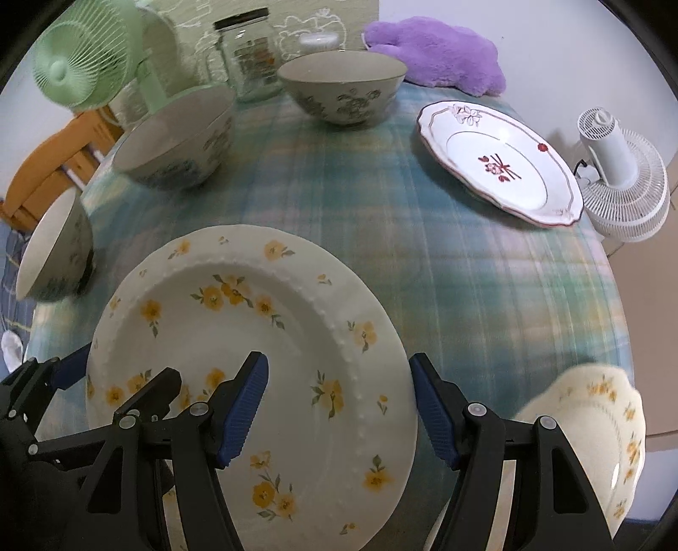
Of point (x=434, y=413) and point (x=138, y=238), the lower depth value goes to point (x=434, y=413).
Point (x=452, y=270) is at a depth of 16.0 cm.
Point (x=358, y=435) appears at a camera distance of 9.0 cm.
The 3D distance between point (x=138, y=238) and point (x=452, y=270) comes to 26.6 cm.
